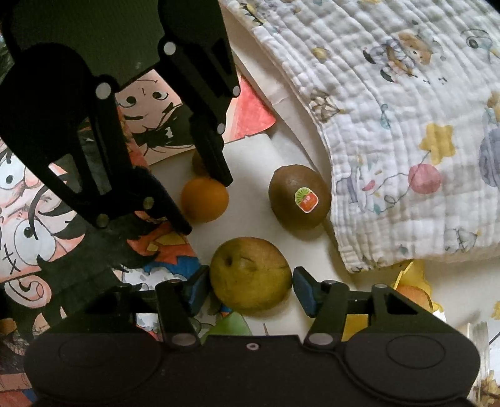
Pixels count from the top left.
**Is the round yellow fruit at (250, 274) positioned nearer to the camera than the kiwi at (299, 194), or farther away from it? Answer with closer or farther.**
Closer

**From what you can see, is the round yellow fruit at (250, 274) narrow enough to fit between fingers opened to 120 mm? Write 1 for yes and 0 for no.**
1

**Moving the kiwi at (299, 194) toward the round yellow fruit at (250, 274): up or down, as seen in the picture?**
Down

